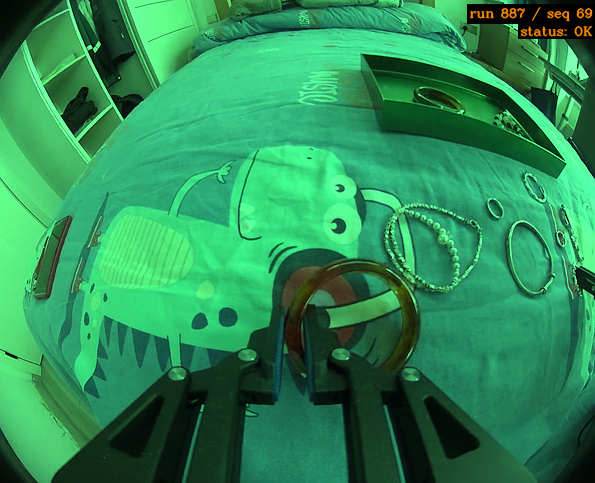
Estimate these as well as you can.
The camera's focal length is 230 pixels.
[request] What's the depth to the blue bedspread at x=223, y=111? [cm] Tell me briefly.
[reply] 26.5 cm.
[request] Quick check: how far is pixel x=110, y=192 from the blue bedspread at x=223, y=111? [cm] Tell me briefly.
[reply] Around 20.3 cm.
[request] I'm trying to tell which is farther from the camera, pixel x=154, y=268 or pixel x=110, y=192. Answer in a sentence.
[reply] Pixel x=110, y=192 lies farther out.
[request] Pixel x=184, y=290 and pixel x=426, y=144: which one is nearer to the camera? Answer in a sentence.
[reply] Pixel x=184, y=290 is closer.
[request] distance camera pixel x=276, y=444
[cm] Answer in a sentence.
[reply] I'd estimate 10.0 cm.
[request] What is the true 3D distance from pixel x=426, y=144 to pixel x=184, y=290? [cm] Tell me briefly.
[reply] Best guess: 25.3 cm.
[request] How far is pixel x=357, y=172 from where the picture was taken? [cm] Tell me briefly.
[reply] Around 17.6 cm.
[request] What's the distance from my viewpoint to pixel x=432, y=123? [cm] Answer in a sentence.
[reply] It's about 16.9 cm away.
